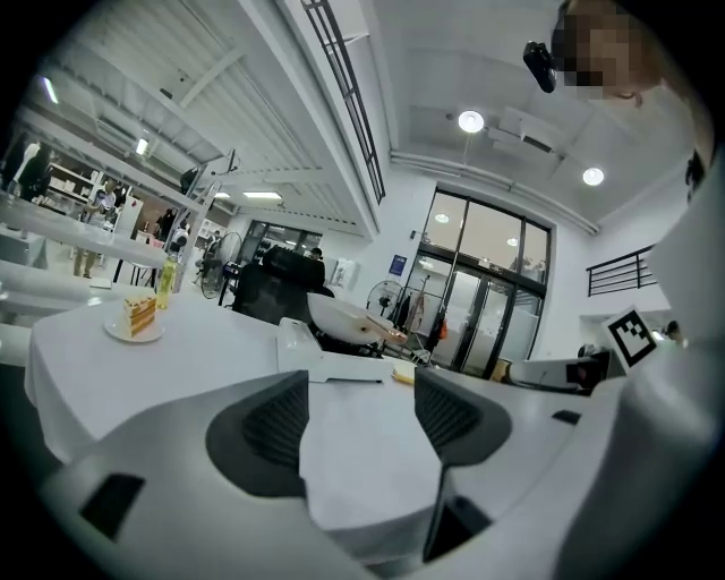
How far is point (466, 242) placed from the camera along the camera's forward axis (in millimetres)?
3798

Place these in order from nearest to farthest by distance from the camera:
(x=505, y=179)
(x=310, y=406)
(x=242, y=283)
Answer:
(x=310, y=406), (x=242, y=283), (x=505, y=179)

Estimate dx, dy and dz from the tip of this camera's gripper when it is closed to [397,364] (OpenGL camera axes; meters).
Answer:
(0.151, -0.314, -0.675)

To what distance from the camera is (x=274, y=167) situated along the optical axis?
248.4 centimetres

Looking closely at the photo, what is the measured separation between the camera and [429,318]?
3.705 m

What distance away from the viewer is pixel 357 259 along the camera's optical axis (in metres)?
4.040

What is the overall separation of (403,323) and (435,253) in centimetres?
185.9

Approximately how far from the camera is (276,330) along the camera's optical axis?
2.111 feet

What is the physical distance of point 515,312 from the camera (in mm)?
3309

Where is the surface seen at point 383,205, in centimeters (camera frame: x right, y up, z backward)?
(49.3, 214.2, -413.1)

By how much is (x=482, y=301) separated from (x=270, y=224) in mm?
6233

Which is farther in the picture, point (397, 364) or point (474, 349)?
point (474, 349)

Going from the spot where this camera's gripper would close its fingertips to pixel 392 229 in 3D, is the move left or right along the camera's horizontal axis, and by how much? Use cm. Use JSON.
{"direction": "right", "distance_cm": 67.5}

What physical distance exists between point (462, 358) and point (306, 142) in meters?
4.911

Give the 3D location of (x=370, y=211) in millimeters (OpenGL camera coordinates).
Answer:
(134, 1547, -3235)

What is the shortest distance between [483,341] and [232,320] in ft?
14.532

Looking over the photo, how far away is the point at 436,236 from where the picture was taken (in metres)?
3.966

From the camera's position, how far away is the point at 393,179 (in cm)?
418.7

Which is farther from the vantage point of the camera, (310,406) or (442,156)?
(442,156)

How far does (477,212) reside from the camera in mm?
3858

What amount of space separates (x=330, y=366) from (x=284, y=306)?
0.558 meters

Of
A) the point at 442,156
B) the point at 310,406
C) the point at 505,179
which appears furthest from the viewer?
the point at 442,156

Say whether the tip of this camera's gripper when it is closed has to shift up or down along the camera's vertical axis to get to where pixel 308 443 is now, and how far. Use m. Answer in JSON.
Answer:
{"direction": "down", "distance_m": 0.190}

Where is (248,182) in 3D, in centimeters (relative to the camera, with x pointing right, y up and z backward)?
(-240.2, 220.6, -282.8)

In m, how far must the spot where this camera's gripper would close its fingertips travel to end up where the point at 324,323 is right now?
0.372

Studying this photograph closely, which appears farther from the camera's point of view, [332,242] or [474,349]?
[332,242]

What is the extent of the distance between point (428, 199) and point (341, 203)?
2250mm
